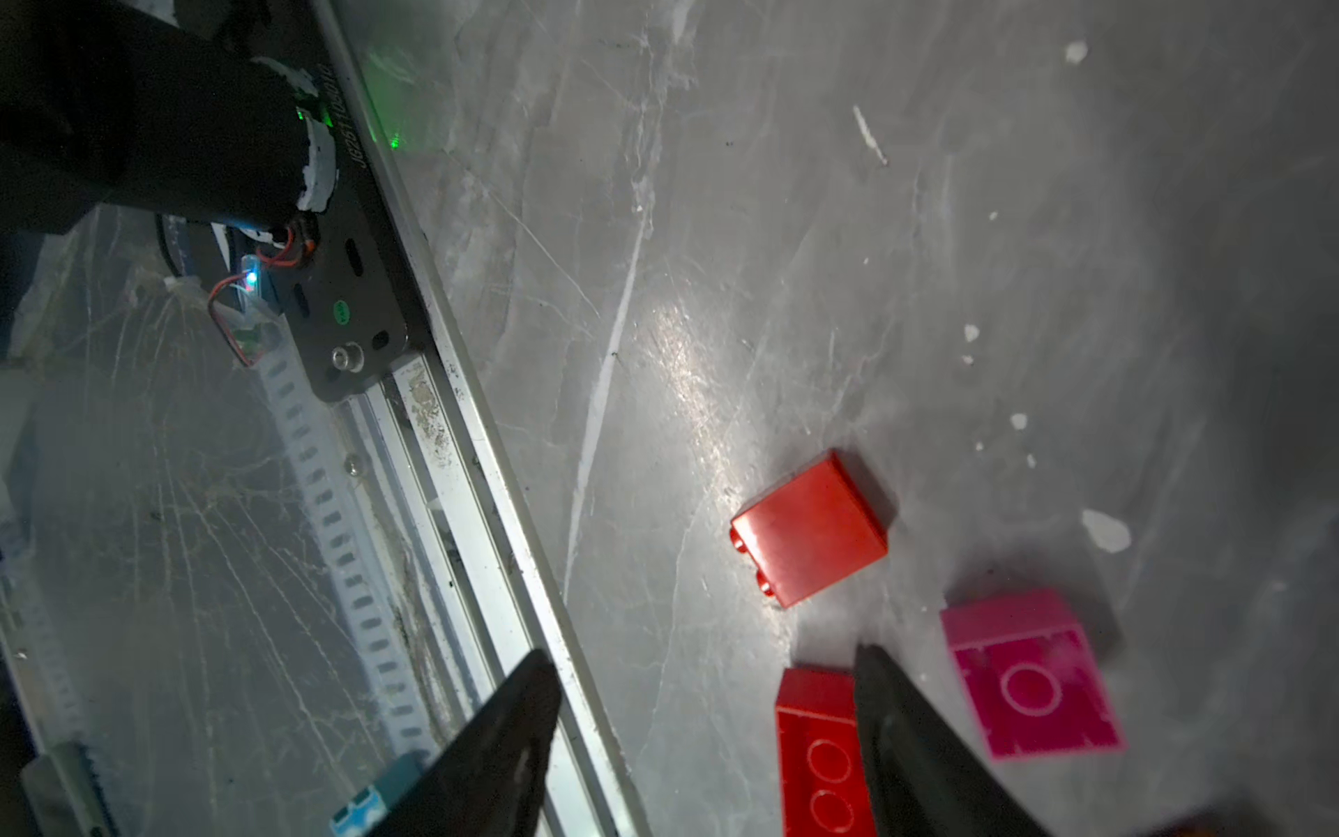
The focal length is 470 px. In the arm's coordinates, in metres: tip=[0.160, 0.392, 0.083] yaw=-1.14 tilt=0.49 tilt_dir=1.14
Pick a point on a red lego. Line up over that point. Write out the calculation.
Red lego: pixel (811, 536)
Spot straight below the gripper: (763, 562)
Offset right in the image ≈ 0.014 m
Offset up in the image ≈ 0.010 m
Image right, in the arm's axes = (cos(yaw), sin(yaw)) = (cos(-1.14), sin(-1.14)) = (0.418, -0.909)
Image up, in the arm's axes = (-sin(yaw), cos(yaw)) = (0.909, 0.418)
Move = offset right × image right + offset up × image up = 0.014 × (0.418, -0.909) + 0.010 × (0.909, 0.418) = (0.015, -0.009) m
Target = tip + move = (0.160, 0.392) + (0.015, -0.009) = (0.175, 0.383) m
Distance to move = √(0.015² + (-0.009)²) = 0.017 m
Lined up before the move (within 0.02 m)? 0.017 < 0.02, so yes
